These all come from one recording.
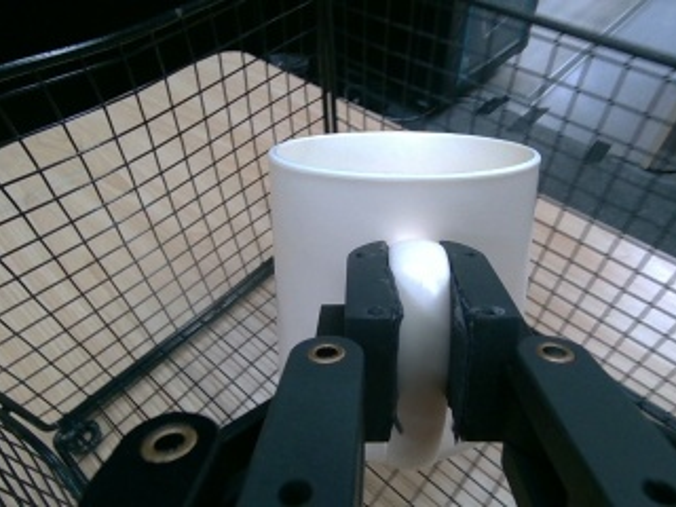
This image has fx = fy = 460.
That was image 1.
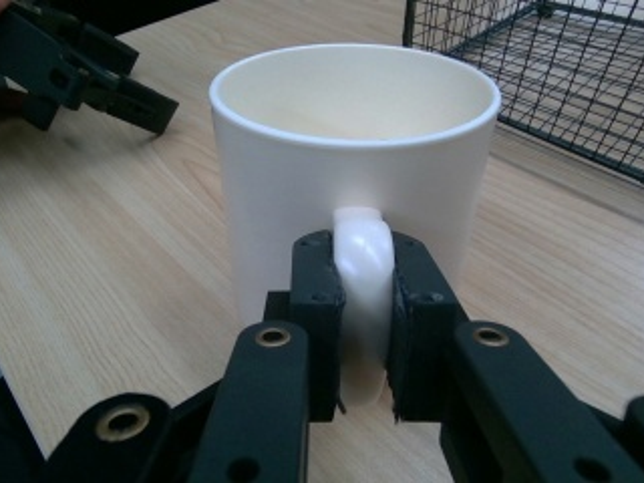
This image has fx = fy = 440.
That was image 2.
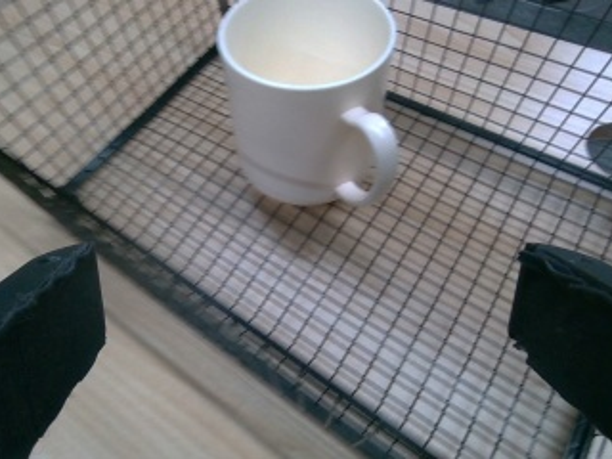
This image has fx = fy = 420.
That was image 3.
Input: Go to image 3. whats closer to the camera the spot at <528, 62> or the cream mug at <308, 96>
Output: The cream mug at <308, 96>
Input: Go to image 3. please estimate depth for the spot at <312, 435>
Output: Around 20.3 cm
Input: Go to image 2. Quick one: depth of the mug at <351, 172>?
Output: Around 9.1 cm
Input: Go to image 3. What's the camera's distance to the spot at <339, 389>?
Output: Around 20.9 cm
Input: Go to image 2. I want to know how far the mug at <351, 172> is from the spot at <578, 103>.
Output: Around 26.2 cm
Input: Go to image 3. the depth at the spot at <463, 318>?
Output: Around 22.6 cm
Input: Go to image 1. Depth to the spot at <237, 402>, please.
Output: Around 23.8 cm
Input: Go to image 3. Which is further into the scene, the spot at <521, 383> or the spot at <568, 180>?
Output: The spot at <568, 180>
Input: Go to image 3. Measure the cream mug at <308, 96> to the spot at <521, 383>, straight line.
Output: Around 17.0 cm
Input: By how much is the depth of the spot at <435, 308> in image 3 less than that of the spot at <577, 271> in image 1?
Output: 5.3 cm
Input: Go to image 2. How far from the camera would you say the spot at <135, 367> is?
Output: Around 17.0 cm
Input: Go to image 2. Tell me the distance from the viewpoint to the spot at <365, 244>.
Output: Around 8.2 cm
